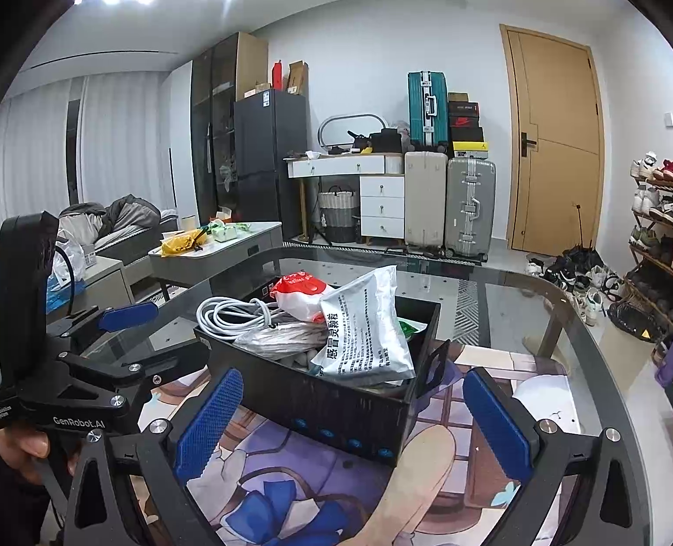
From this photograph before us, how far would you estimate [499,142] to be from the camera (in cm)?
176.4

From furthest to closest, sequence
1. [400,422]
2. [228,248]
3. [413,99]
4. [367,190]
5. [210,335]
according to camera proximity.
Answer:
[367,190], [413,99], [228,248], [210,335], [400,422]

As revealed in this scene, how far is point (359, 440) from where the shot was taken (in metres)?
0.151

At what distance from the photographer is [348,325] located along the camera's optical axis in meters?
0.184

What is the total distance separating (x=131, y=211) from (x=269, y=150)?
4.131 feet

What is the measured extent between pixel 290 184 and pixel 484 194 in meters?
1.625

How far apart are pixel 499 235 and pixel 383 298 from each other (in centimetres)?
239.7

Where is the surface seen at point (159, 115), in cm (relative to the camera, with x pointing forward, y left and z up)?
(254.2, 237.6, 214.8)

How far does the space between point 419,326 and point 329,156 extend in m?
2.039

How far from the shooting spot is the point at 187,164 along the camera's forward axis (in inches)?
104.93

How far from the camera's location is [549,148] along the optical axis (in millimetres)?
1548

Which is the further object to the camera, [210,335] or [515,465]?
[210,335]

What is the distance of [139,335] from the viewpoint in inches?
13.87

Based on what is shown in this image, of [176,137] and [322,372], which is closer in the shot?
[322,372]

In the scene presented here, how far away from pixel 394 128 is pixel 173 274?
1.772 m

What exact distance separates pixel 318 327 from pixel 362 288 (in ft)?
0.176

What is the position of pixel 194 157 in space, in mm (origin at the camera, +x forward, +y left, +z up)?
(2611, 1655, 1368)

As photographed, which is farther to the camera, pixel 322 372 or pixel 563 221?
pixel 563 221

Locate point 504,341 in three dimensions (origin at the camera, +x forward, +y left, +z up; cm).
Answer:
(30.0, -22.4, -8.8)

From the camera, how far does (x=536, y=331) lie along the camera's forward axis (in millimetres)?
312

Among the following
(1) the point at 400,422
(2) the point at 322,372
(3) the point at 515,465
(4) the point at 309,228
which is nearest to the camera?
(3) the point at 515,465

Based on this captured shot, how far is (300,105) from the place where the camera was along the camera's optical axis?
223.9 cm

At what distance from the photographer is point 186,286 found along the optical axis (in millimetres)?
1144
